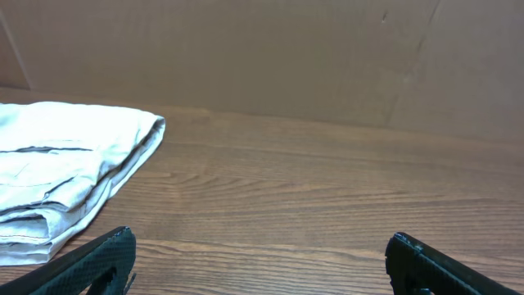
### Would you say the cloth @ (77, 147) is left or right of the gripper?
Left

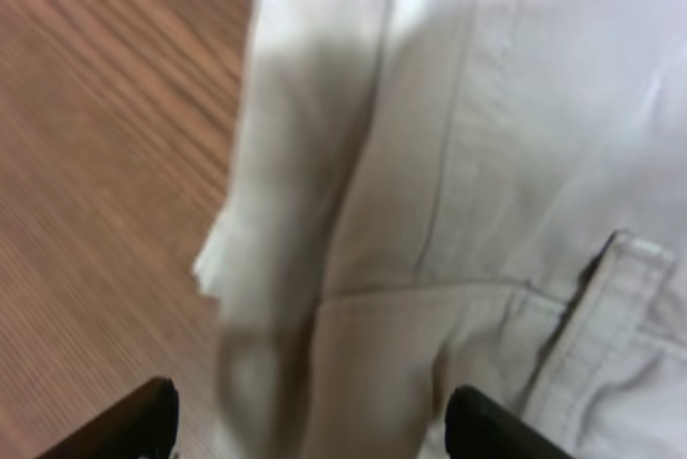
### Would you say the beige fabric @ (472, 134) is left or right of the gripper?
Right

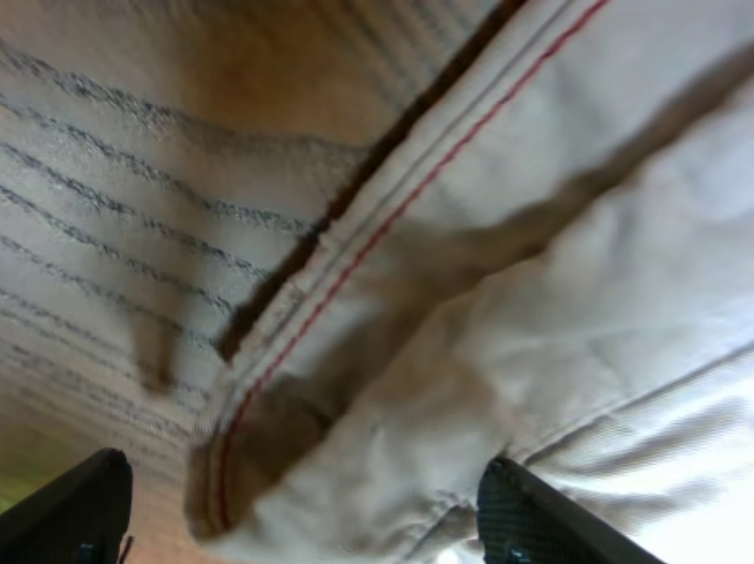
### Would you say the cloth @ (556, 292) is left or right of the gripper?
Right

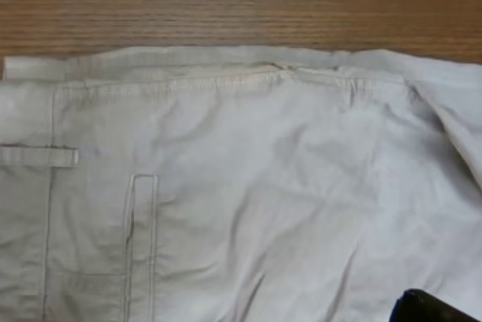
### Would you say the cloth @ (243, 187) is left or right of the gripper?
Right

